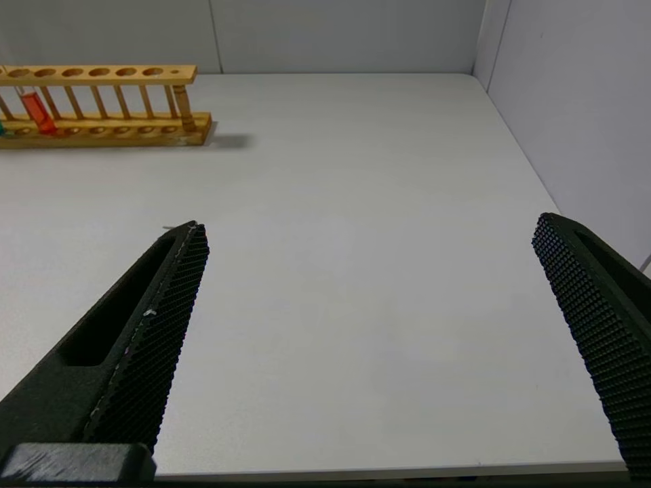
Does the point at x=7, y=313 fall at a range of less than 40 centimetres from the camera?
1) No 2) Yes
2) Yes
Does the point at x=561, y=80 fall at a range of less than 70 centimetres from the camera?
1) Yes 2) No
1) Yes
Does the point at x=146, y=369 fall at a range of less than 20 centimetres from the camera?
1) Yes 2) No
1) Yes
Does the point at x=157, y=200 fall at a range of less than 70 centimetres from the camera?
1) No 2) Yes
2) Yes
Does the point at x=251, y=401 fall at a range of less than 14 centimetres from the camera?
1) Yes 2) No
2) No
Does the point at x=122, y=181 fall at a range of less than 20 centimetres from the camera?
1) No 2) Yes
1) No
